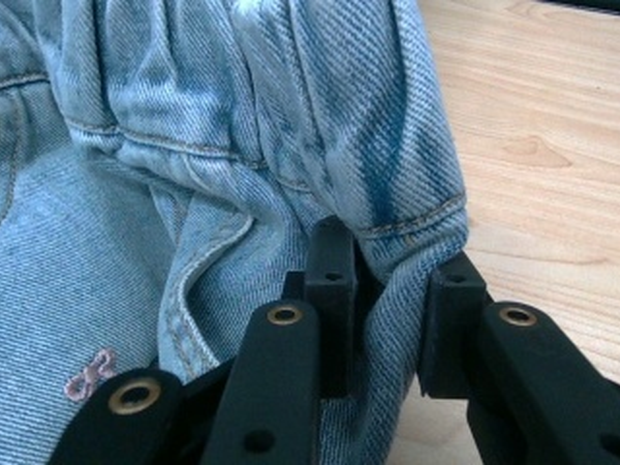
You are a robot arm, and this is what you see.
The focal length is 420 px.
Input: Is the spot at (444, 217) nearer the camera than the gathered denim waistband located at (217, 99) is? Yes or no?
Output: yes
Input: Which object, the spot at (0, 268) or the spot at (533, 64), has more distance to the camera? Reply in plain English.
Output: For the spot at (0, 268) versus the spot at (533, 64), the deeper object is the spot at (533, 64).
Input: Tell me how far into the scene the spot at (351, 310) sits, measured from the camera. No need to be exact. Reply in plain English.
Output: The distance between the camera and the spot at (351, 310) comes out to 8 cm.
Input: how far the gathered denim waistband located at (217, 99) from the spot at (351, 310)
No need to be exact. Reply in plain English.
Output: Between the gathered denim waistband located at (217, 99) and the spot at (351, 310), the distance is 9 cm.
